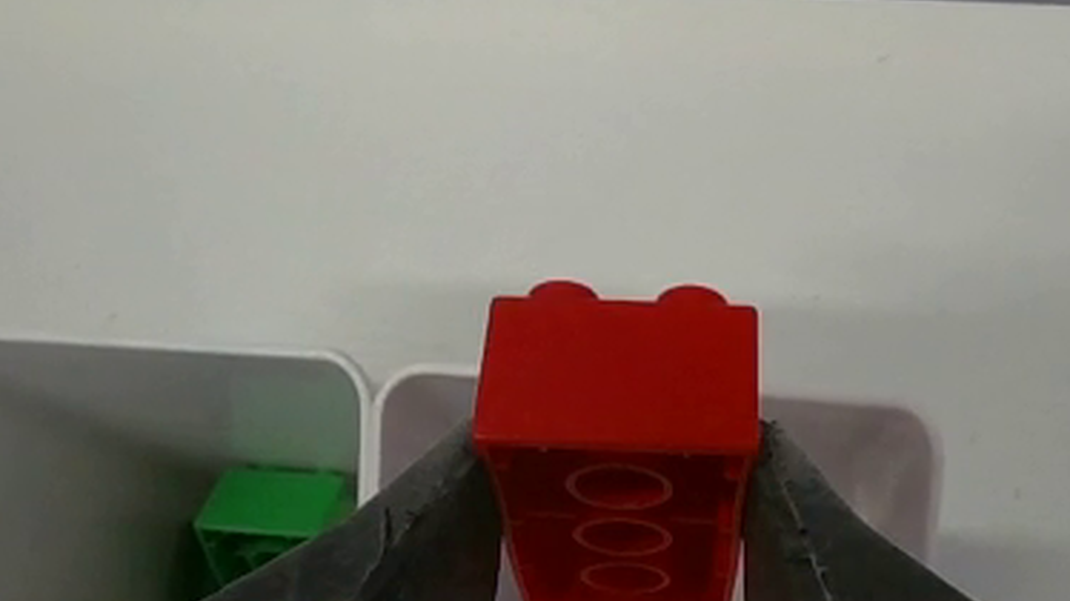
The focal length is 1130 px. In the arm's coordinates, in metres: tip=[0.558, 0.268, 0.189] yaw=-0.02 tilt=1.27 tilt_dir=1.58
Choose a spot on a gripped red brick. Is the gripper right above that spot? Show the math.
Gripped red brick: pixel (616, 456)
Where the gripper would land: (620, 451)
Error right in the image ≈ 0.003 m
Error up in the image ≈ -0.005 m
Image right, in the arm's axes = (cos(yaw), sin(yaw)) = (cos(-0.02), sin(-0.02)) = (1.000, -0.020)
Image up, in the arm's axes = (-sin(yaw), cos(yaw)) = (0.020, 1.000)
Move = error right · image right + error up · image up = 0.003 · (1.000, -0.020) + (-0.005) · (0.020, 1.000) = (0.003, -0.005) m
Goal = tip + move = (0.558, 0.268) + (0.003, -0.005) = (0.561, 0.263) m
Length of the move = √(0.003² + (-0.005)²) = 0.006 m
Lined up (within 0.02 m)? 0.006 < 0.02, so yes
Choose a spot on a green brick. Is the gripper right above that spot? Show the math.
Green brick: pixel (267, 528)
Where the gripper would land: (620, 451)
Error right in the image ≈ -0.100 m
Error up in the image ≈ 0.014 m, after correcting for the viewing angle (in raw pixels, the point is below the landing spot)
Image right, in the arm's axes = (cos(yaw), sin(yaw)) = (cos(-0.02), sin(-0.02)) = (1.000, -0.020)
Image up, in the arm's axes = (-sin(yaw), cos(yaw)) = (0.020, 1.000)
Move = error right · image right + error up · image up = -0.100 · (1.000, -0.020) + 0.014 · (0.020, 1.000) = (-0.100, 0.016) m
Goal = tip + move = (0.558, 0.268) + (-0.100, 0.016) = (0.458, 0.284) m
Length of the move = √((-0.100)² + 0.016²) = 0.101 m
Lined up (within 0.02 m)? 0.101 ≥ 0.02, so no
